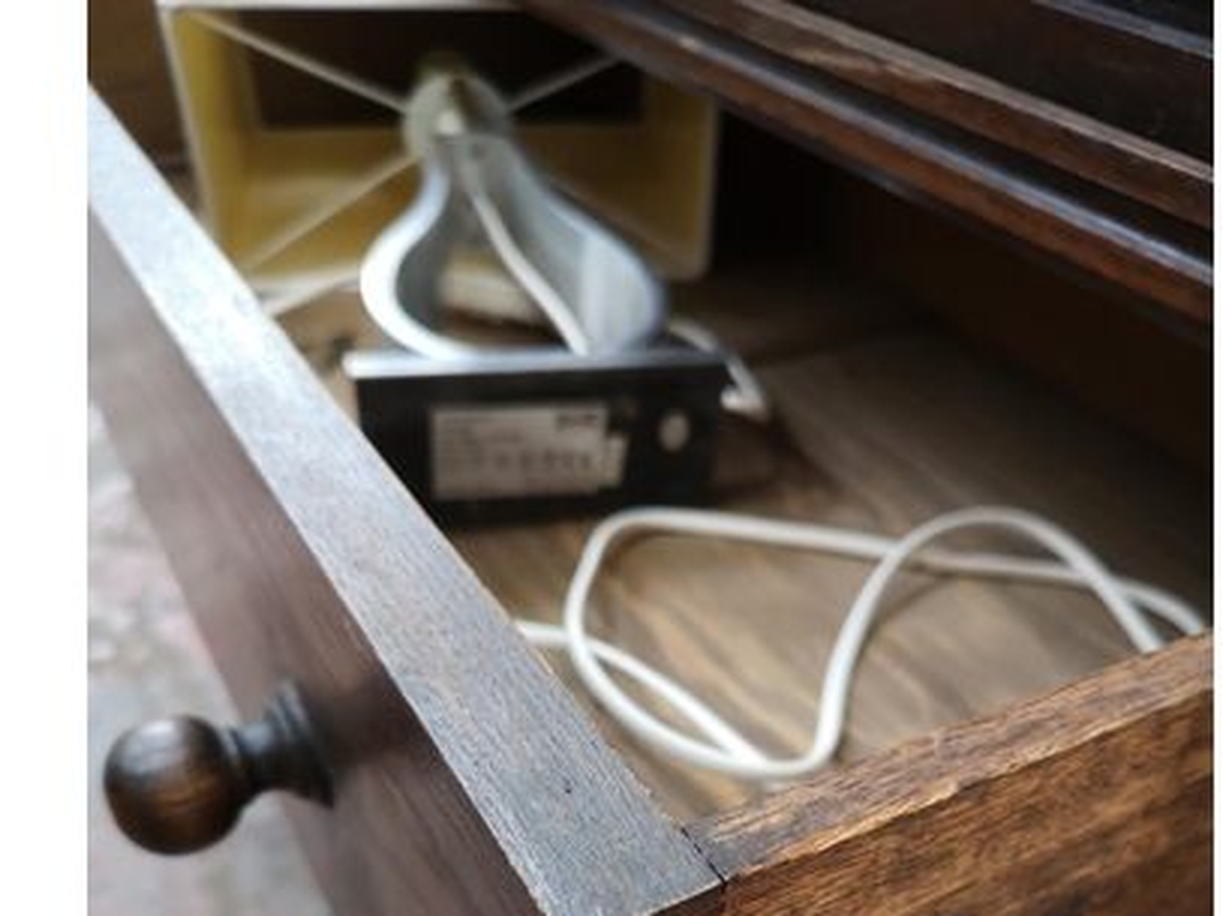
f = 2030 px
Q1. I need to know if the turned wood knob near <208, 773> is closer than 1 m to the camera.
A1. Yep

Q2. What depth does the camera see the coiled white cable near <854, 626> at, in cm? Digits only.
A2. 62.3

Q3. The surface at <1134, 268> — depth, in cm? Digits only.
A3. 51.1

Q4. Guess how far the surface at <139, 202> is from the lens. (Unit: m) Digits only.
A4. 0.595

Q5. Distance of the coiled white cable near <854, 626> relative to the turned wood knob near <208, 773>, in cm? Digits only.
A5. 21.1

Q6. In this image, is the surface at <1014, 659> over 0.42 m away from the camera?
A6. Yep

